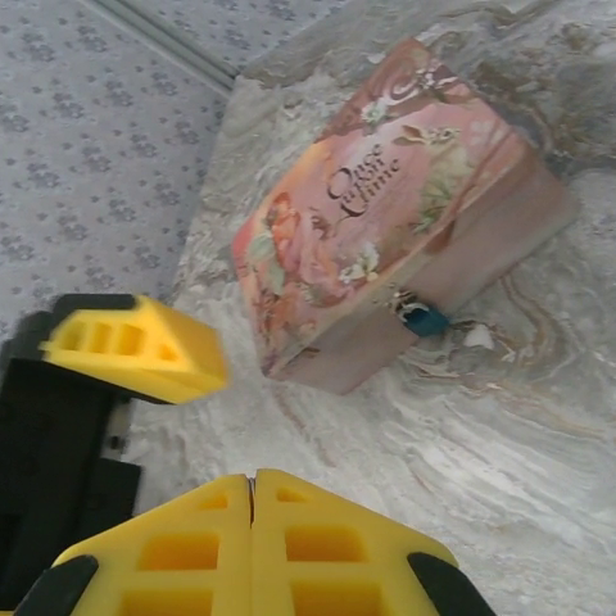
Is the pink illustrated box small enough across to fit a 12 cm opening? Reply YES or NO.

NO.

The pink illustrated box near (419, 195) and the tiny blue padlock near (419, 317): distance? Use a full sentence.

The straight-line distance between the pink illustrated box near (419, 195) and the tiny blue padlock near (419, 317) is 8.7 cm.

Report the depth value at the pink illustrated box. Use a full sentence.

In this image, the depth of the pink illustrated box is roughly 33.4 cm.

